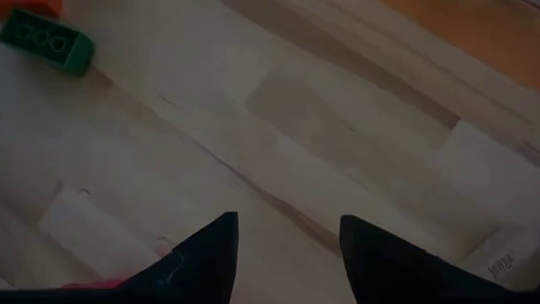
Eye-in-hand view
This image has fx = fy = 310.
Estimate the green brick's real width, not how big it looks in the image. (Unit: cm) 3.1
